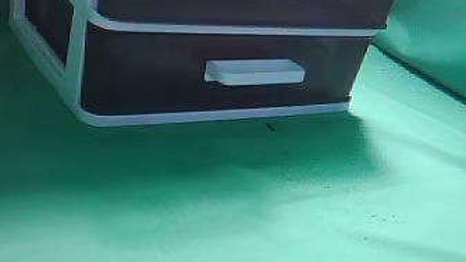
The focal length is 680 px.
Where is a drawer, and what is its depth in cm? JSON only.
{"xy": [138, 73], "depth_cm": 62.6}
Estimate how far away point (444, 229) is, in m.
0.636
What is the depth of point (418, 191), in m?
0.685
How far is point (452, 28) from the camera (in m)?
0.908
